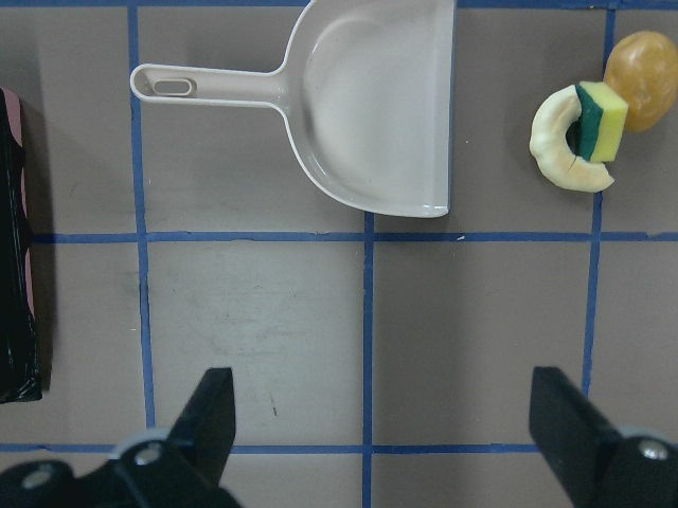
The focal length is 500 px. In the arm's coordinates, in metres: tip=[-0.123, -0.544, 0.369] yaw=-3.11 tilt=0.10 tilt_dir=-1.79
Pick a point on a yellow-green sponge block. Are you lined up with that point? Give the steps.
Yellow-green sponge block: pixel (604, 108)
Spot straight below the gripper: (358, 252)
Error right in the picture ≈ 0.223 m
Error up in the picture ≈ 0.134 m
Picture right, in the arm's axes = (cos(yaw), sin(yaw)) = (cos(-3.11), sin(-3.11)) = (-1.000, -0.032)
Picture up, in the arm's axes = (-sin(yaw), cos(yaw)) = (0.032, -1.000)
Move = error right * picture right + error up * picture up = 0.223 * (-1.000, -0.032) + 0.134 * (0.032, -1.000) = (-0.219, -0.141) m
Target = tip + move = (-0.123, -0.544) + (-0.219, -0.141) = (-0.342, -0.685) m
Distance to move = sqrt((-0.219)^2 + (-0.141)^2) = 0.260 m
Lined up (within 0.02 m)? 0.260 >= 0.02, so no
